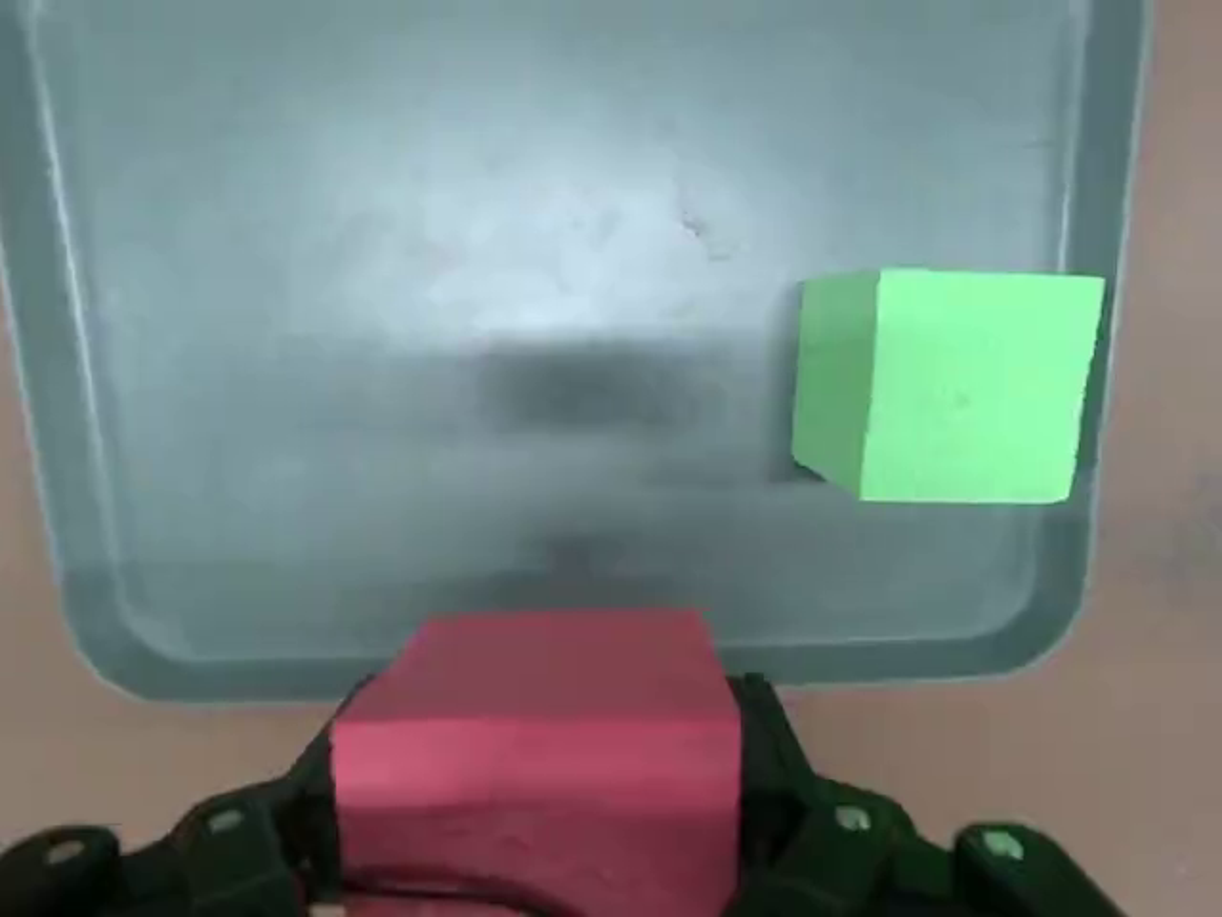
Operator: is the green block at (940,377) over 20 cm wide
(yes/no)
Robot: No.
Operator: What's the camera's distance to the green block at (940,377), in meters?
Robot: 0.191
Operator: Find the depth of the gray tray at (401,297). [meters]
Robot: 0.242
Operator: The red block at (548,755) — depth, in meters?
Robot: 0.104
